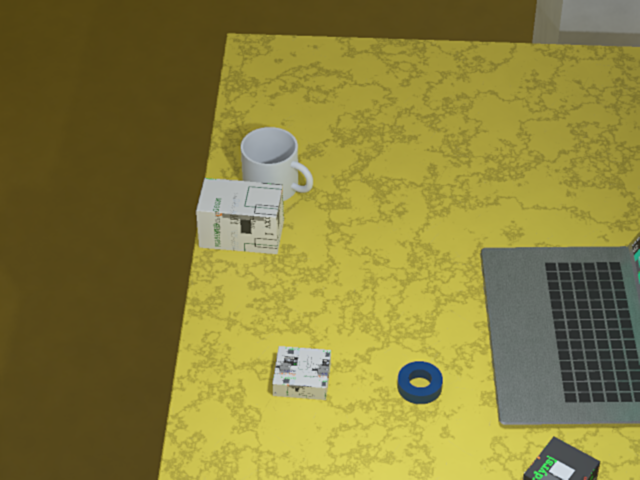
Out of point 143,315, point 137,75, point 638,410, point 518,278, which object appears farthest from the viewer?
point 137,75

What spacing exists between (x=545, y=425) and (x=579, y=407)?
56mm

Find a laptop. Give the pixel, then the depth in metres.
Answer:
[564, 334], 2.304 metres

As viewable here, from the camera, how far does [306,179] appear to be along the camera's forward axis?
97.41 inches

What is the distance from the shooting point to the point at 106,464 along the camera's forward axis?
3.271 metres

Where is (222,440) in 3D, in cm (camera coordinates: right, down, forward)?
(-13.1, 27.0, 219.1)

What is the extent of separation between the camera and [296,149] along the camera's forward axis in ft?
8.135

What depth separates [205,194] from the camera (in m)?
2.413

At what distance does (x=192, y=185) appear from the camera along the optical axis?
12.602ft

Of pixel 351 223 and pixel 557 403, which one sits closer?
pixel 557 403

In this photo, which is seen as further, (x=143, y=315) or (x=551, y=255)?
(x=143, y=315)

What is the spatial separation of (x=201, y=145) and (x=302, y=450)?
1.852 metres

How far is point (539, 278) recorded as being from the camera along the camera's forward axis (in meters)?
2.382

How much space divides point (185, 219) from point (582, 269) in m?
1.538

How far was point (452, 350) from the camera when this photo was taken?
2301 millimetres

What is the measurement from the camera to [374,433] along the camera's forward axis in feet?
7.213

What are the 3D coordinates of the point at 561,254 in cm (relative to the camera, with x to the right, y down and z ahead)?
(35.9, 2.2, 241.6)

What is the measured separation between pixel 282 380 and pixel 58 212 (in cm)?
166.7
